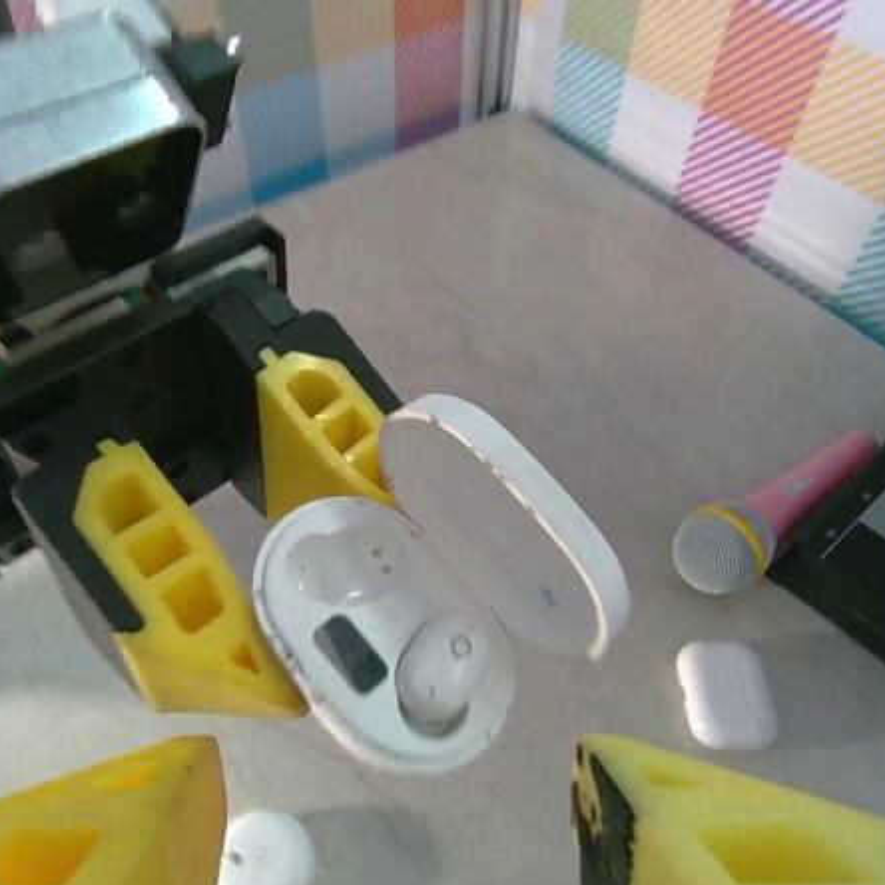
Question: Would rotating the camera to the right push the pink microphone further from the centre of view?
Answer: No

Question: Where should a highlight box go to cover the pink microphone, left or right?
Answer: Right

